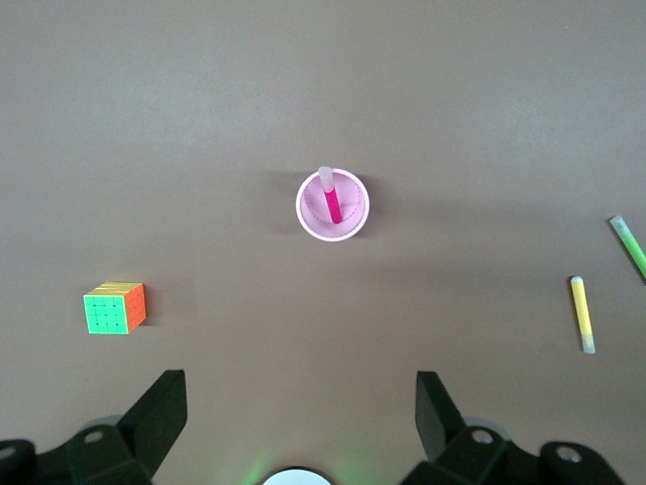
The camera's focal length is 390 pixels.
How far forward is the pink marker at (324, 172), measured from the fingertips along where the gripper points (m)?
0.308 meters
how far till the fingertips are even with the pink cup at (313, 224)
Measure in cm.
36.9 centimeters
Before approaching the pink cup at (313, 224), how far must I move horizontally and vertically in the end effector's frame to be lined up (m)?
left: 0.007 meters; up: 0.060 meters
